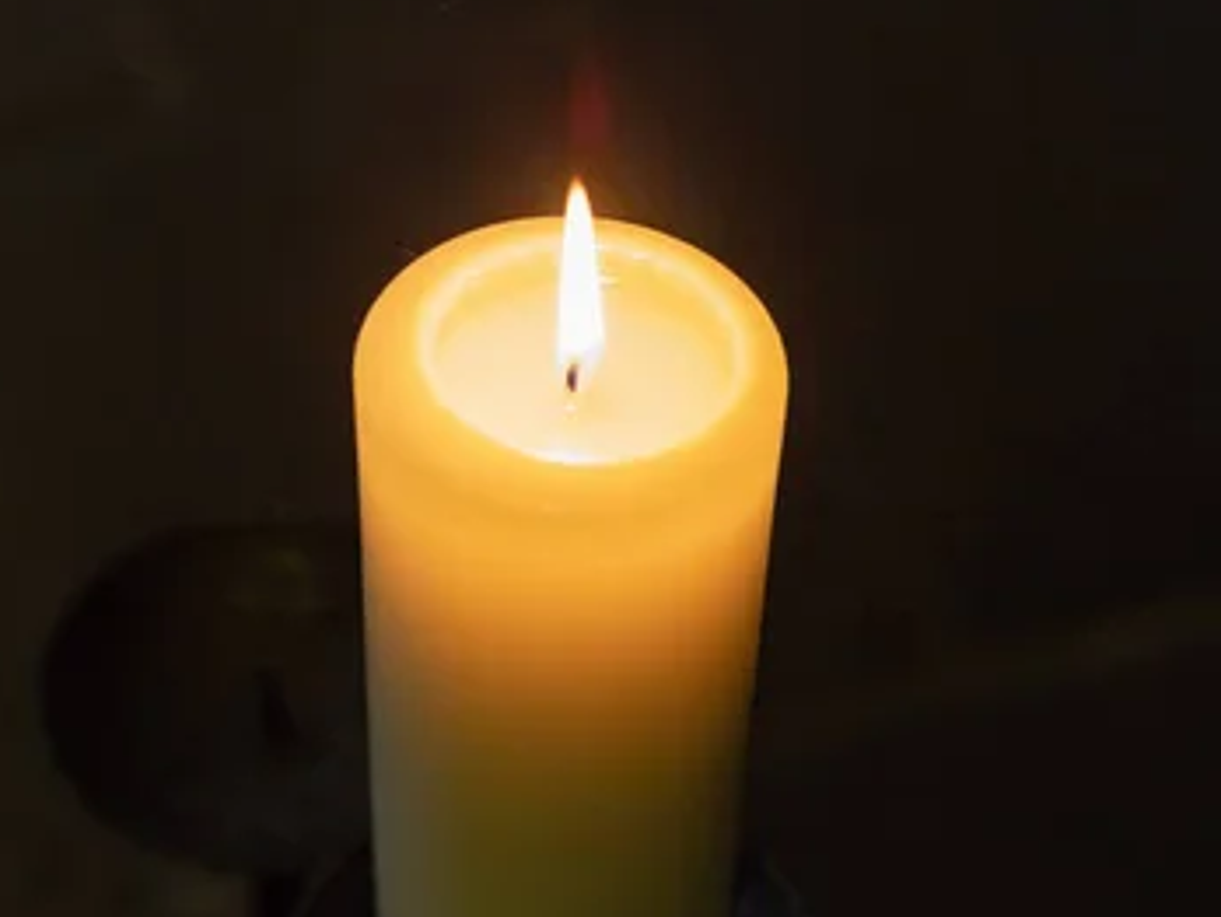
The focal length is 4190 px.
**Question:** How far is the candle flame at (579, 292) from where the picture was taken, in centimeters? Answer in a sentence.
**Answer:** The distance from the camera to the candle flame at (579, 292) is 67 cm.

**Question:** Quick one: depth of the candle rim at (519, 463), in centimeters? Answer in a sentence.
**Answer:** In camera coordinates, the candle rim at (519, 463) has a depth of 65 cm.

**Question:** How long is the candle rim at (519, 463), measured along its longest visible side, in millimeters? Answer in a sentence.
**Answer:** Based on the photo, the length of the candle rim at (519, 463) is estimated at 69 mm.

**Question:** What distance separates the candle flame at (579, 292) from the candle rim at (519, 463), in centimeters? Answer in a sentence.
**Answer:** The candle rim at (519, 463) lies at a distance from the candle flame at (579, 292) of about 4 cm.

